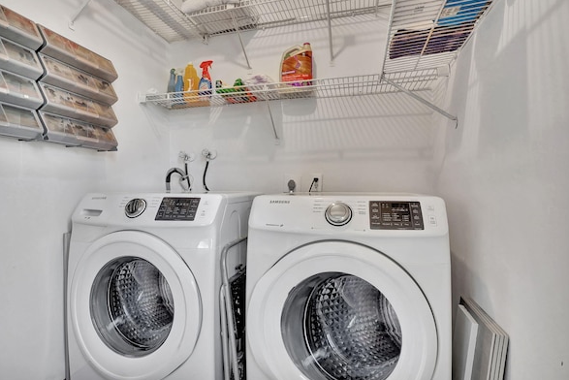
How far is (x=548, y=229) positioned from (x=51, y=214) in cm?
178

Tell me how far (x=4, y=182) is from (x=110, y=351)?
804 mm

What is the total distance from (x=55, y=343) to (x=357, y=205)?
147cm

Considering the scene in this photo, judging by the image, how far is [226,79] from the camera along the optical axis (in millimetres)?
2103

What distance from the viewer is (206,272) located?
1148 millimetres

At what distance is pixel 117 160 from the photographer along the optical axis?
170cm

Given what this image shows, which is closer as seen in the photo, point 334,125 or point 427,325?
point 427,325

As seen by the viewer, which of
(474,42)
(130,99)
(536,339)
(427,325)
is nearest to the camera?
(536,339)

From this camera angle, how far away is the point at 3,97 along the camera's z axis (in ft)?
3.41

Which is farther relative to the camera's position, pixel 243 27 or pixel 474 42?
pixel 243 27

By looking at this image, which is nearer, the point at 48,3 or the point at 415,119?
the point at 48,3

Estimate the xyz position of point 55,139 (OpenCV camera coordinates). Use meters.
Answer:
(-0.98, -0.22, 1.24)

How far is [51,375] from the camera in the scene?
130 centimetres

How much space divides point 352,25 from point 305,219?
144 centimetres

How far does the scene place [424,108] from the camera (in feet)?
5.90

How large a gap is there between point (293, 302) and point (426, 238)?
1.79 ft

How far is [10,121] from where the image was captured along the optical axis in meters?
1.07

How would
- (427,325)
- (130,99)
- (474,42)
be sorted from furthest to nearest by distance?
(130,99)
(474,42)
(427,325)

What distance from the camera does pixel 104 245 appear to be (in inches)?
48.3

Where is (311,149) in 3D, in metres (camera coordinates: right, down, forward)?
(0.18, -0.27, 1.97)

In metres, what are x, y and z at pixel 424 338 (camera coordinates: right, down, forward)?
(0.44, 0.47, 0.95)

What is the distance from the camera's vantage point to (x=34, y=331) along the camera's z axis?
1.23 m

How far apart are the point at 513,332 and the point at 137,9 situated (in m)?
2.38
